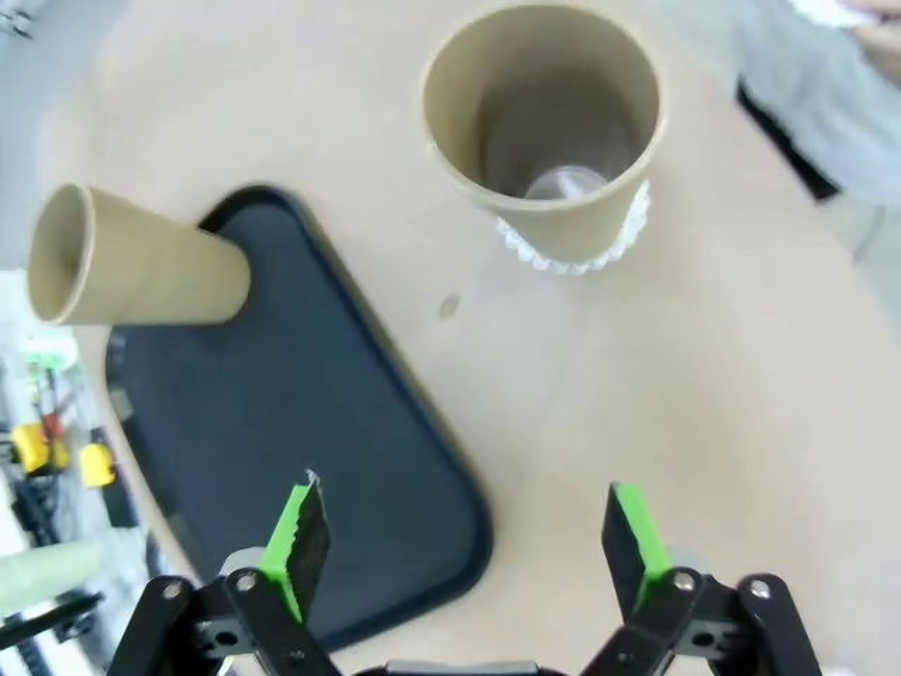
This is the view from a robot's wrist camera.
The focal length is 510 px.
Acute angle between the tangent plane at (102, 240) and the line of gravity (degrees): 4
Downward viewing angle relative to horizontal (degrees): 74
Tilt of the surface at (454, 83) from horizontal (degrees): 83
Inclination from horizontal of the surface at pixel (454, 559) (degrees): 1
